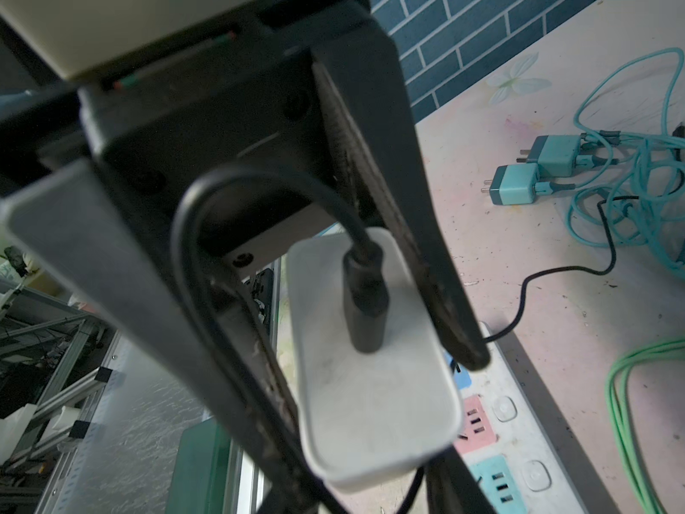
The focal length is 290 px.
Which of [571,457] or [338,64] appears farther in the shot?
[571,457]

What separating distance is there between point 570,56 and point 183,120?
0.569m

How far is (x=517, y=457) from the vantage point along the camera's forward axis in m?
0.191

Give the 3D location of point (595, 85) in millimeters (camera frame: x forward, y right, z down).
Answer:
(360, 333, -211)

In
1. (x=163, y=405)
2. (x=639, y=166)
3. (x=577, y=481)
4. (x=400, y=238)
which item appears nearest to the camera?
(x=400, y=238)

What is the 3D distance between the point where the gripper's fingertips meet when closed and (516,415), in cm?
17.7

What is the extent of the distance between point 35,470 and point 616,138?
118.8 centimetres

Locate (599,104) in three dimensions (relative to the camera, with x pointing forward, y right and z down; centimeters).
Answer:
(34.2, 32.2, -17.9)

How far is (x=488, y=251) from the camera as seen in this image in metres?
0.323

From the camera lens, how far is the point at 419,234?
6.3 cm

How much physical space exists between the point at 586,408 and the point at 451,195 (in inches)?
10.88

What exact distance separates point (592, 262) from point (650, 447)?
0.474 ft

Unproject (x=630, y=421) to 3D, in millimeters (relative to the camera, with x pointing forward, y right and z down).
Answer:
(187, 208, 111)

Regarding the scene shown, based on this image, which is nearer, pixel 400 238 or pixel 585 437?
pixel 400 238

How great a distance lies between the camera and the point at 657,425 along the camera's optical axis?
17.8 centimetres

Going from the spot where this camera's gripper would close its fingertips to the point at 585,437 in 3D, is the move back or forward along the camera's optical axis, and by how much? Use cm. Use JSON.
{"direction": "forward", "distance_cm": 10.4}

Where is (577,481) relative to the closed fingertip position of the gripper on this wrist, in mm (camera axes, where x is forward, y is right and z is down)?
(95, 161, 96)

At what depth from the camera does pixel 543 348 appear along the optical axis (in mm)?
242

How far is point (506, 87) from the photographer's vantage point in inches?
18.08

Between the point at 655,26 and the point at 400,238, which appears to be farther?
the point at 655,26

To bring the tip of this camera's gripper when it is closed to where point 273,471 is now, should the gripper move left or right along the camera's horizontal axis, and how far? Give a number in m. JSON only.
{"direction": "left", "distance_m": 0.021}

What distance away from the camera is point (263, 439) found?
0.056 meters

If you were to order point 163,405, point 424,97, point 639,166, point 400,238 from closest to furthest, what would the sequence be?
point 400,238 < point 639,166 < point 163,405 < point 424,97

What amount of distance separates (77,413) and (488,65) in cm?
111.6

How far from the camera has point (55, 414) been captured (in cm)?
74.5

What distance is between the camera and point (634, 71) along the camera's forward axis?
338 mm

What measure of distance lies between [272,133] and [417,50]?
1.875 feet
